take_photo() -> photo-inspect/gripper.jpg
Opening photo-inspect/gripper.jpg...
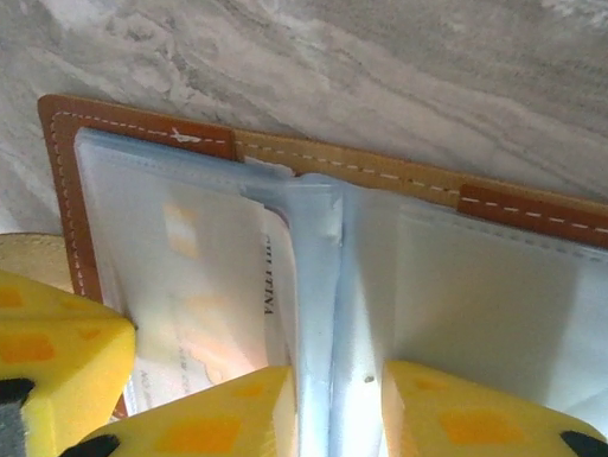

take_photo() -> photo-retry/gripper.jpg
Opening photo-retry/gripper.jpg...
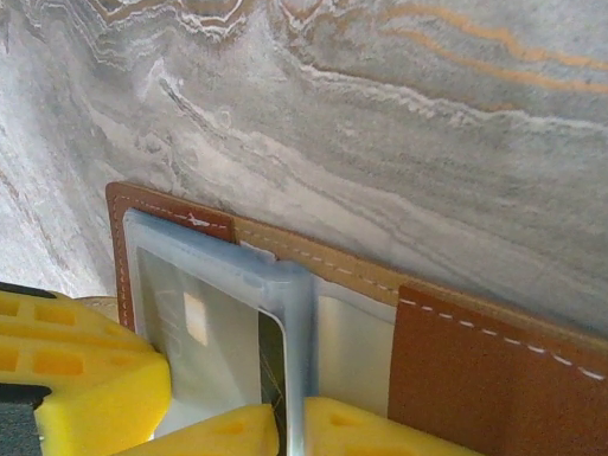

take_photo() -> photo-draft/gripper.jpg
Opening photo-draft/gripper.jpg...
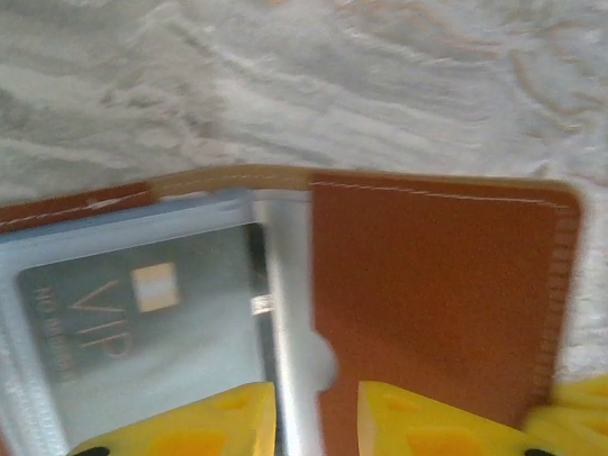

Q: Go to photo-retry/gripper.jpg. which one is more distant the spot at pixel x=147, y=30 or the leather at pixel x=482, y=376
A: The spot at pixel x=147, y=30.
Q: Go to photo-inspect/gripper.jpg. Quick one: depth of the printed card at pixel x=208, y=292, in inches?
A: 4.0 inches.
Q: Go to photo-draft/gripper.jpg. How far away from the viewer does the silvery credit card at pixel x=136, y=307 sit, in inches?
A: 4.1 inches.
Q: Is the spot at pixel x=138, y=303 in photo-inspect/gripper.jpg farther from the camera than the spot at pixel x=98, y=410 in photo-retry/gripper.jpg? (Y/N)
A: Y.
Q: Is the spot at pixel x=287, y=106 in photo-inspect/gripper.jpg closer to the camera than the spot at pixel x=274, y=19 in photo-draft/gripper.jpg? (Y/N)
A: Y.
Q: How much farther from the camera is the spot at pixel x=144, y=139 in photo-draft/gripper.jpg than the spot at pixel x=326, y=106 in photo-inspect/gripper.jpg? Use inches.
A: 1.0 inches.
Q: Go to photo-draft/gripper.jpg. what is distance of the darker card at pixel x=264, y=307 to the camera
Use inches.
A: 4.8 inches.
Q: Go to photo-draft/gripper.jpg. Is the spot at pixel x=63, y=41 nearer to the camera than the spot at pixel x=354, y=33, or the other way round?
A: The spot at pixel x=63, y=41.
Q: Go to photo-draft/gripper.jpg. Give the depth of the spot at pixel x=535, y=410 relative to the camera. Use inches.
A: 3.7 inches.
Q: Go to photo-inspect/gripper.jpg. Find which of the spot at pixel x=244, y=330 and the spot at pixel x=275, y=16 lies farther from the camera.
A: The spot at pixel x=244, y=330.
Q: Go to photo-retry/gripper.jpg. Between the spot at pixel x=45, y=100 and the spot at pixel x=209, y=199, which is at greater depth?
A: The spot at pixel x=45, y=100.
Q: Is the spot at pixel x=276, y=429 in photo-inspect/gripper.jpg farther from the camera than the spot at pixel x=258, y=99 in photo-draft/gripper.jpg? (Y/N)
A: N.
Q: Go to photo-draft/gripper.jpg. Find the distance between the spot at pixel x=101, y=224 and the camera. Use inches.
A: 3.9 inches.
